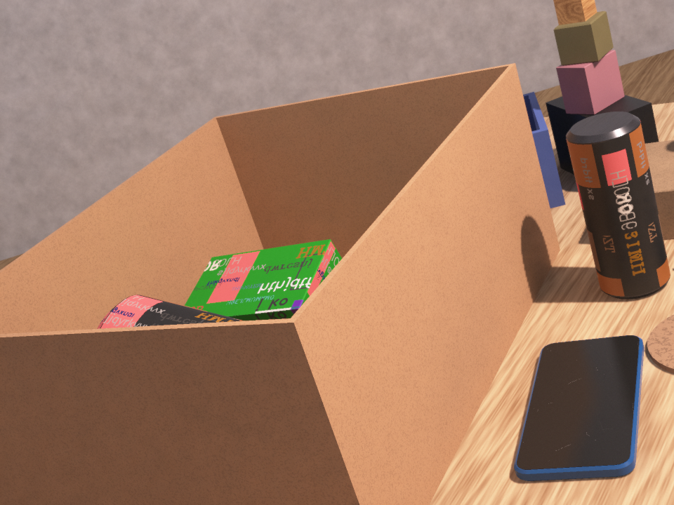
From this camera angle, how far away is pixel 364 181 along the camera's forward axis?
92.2 cm

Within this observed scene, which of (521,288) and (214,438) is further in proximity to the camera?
(521,288)

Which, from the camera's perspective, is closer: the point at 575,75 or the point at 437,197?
the point at 437,197

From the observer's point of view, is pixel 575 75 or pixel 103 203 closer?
pixel 103 203

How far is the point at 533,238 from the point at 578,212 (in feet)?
0.444

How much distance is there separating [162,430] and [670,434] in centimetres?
30.0

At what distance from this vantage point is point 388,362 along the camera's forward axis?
58.3 cm

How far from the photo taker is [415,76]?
3611 mm

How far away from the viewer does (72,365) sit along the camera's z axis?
0.587 metres

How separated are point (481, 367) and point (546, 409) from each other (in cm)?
6.5

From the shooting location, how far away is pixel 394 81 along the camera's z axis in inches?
142.26

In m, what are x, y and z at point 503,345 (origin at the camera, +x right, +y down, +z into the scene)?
(0.122, 0.068, 0.743)

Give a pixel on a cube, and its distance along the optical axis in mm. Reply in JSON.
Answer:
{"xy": [584, 40], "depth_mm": 923}

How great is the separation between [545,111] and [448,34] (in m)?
0.449

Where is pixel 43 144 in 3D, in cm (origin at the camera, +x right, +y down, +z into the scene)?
(-104.6, -38.7, 361.8)

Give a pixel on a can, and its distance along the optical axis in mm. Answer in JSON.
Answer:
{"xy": [618, 204], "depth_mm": 729}

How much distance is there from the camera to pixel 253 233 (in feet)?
3.269

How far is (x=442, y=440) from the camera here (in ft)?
2.095

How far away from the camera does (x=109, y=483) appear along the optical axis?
0.626 metres
